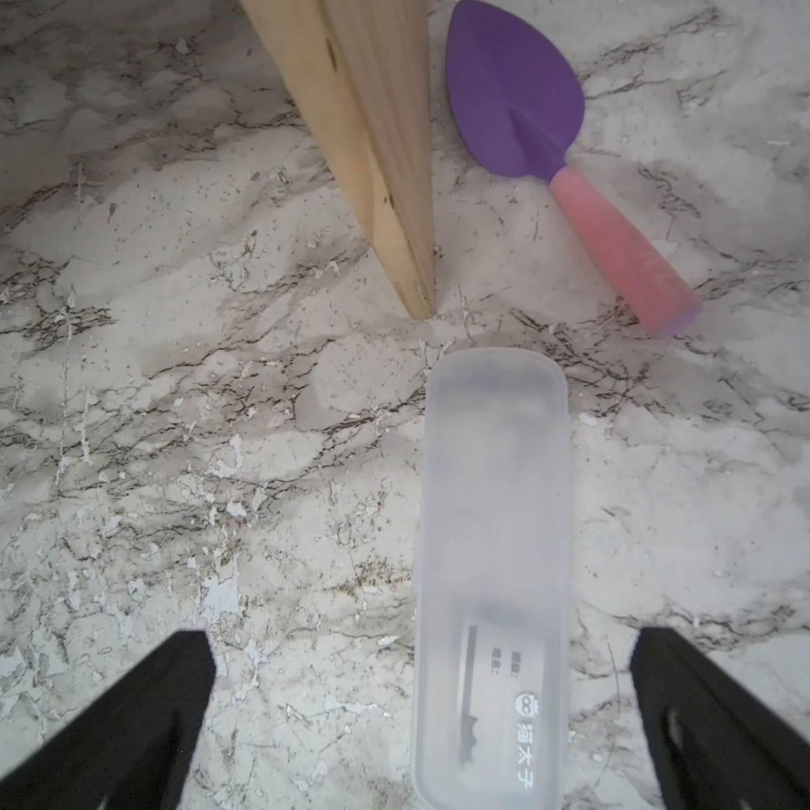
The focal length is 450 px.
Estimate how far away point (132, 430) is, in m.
0.288
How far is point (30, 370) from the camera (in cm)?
30.6
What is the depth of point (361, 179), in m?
0.133
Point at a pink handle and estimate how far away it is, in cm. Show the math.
Pixel: (632, 265)
Edges: (559, 171), (684, 328)
Span in the image = √((684 − 559)² + (328 − 171)²) = 201 px
Physical span ≈ 10.3 cm
Distance from the camera = focal length × physical span / span in the image = 450 × 10.3 / 201 = 23.1 cm
